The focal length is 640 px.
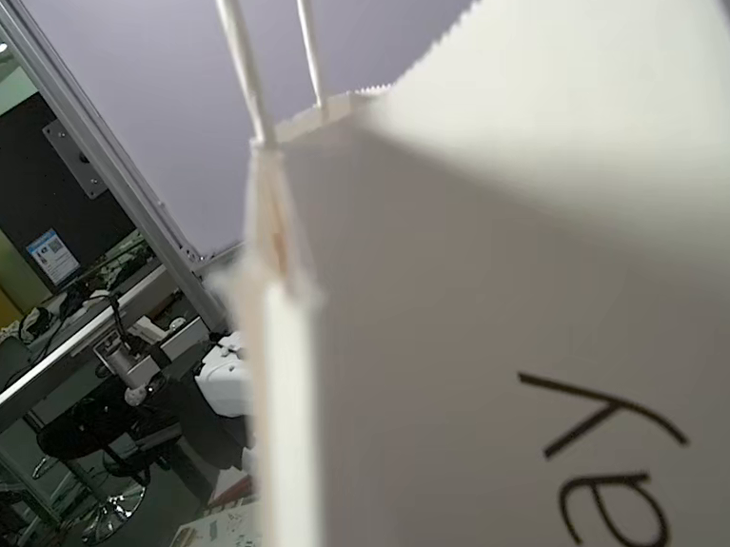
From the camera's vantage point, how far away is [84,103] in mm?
788

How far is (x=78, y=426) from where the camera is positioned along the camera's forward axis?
5.234 feet

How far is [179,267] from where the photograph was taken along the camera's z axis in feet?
2.789

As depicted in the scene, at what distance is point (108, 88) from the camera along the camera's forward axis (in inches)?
30.57

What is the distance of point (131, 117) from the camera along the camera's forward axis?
2.592ft

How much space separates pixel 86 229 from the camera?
36.80 inches

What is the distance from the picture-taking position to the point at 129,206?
0.819m

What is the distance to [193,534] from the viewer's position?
1.068m
